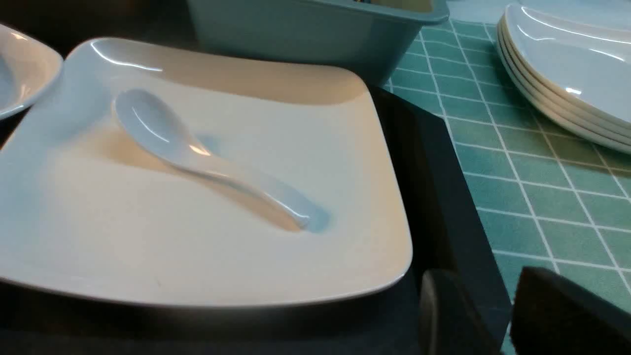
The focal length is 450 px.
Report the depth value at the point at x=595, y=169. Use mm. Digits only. 403
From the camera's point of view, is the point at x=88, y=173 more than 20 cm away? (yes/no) Yes.
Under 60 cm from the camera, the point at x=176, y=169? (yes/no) Yes.
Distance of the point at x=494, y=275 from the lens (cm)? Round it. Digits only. 24
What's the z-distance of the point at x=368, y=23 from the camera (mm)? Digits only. 350
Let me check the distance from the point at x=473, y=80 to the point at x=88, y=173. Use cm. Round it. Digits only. 39
